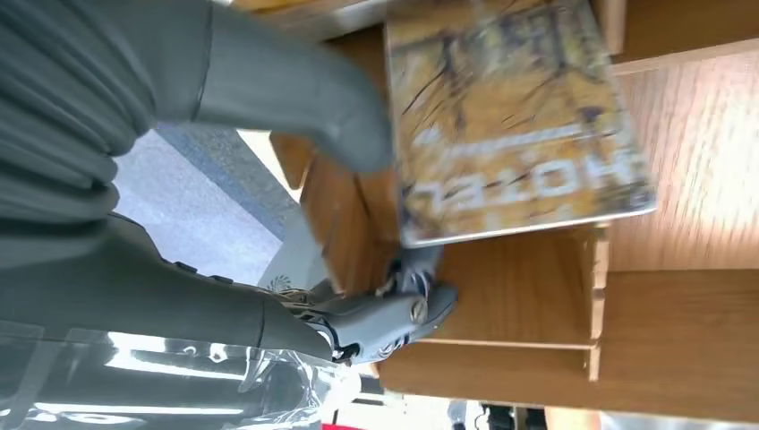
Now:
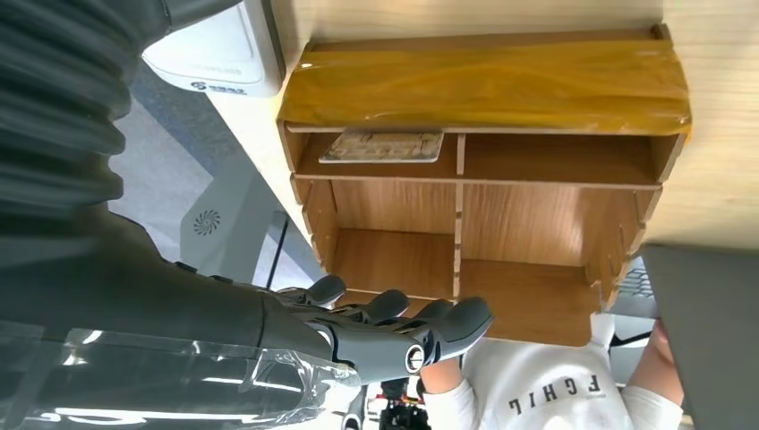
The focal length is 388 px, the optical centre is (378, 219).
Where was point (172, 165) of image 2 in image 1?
[246, 236]
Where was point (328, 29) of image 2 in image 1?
out of view
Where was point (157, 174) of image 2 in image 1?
[233, 246]
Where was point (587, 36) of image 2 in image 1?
out of view
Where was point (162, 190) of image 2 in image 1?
[239, 261]
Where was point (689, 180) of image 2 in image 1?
out of view
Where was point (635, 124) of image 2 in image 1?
out of view
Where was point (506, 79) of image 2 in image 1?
out of view
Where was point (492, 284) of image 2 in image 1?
[669, 338]
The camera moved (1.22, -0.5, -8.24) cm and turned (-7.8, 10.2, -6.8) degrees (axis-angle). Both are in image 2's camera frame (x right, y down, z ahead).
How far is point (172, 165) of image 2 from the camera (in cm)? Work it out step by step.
Match in image 1: (246, 236)
Lens distortion: small
Without the rotation = (246, 236) rotated by (7.8, -10.2, 6.8) degrees = (164, 161)
Disparity in x = 164 - 172 = -8 px, too small to triangulate
Depth ~ 200.7 cm
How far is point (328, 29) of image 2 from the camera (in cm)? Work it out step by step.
Match in image 1: out of view, so can't triangulate
Depth ~ 23.6 cm
